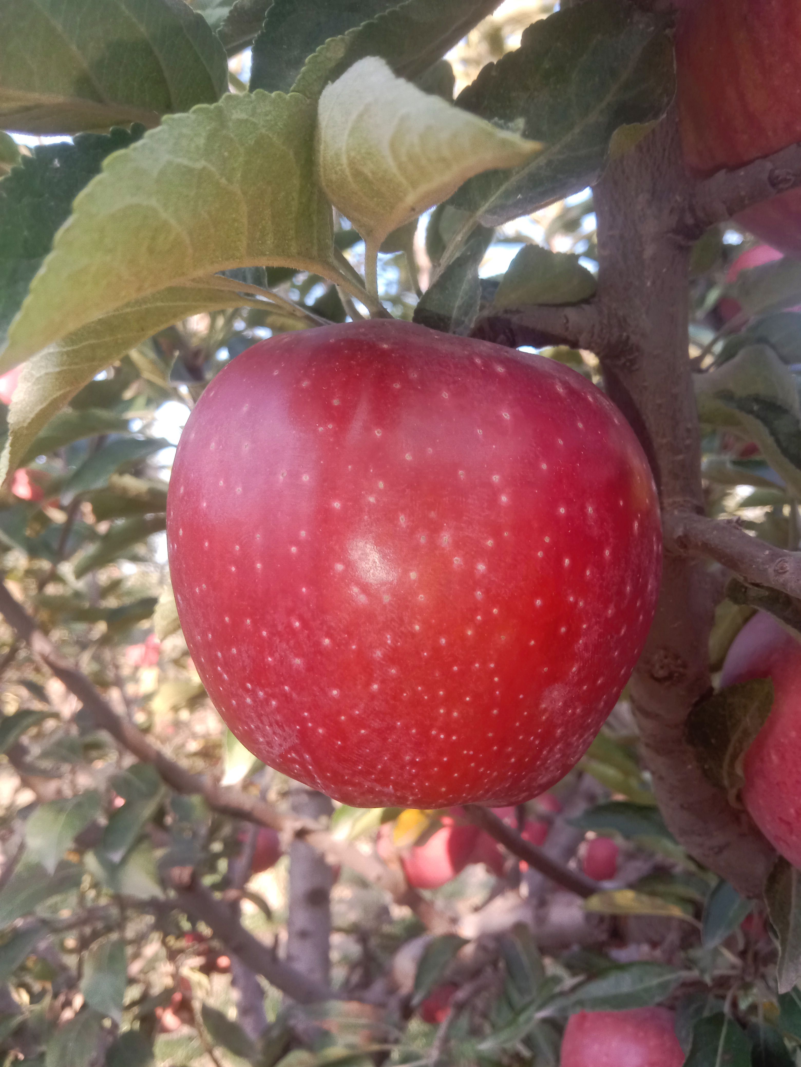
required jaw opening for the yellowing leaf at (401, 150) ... 0.037m.
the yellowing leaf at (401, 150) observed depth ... 0.170m.
